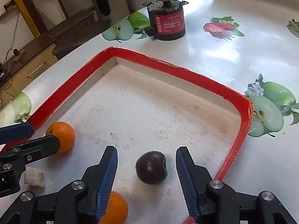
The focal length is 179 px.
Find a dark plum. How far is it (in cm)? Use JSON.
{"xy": [151, 167], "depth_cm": 13.5}
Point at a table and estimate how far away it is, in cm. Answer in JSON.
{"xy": [281, 176], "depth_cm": 11.9}
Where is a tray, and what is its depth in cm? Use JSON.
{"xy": [78, 171], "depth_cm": 16.7}
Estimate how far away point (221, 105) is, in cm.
17.2
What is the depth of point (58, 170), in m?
0.171
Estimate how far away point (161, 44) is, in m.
0.274
